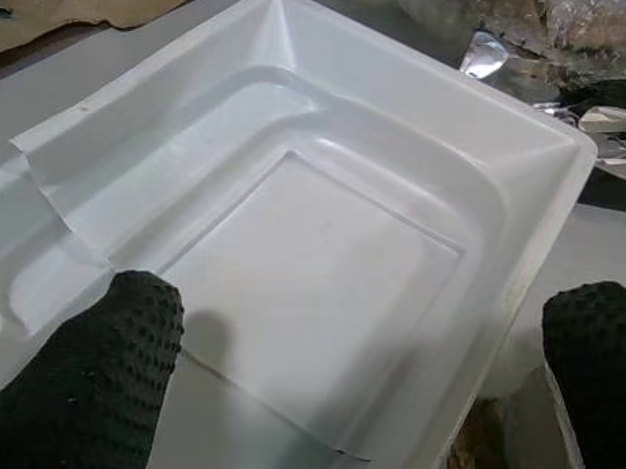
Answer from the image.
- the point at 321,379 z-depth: 13 centimeters
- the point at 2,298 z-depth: 13 centimeters
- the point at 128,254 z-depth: 14 centimeters
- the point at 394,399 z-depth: 12 centimeters
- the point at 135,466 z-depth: 8 centimeters
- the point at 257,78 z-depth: 17 centimeters
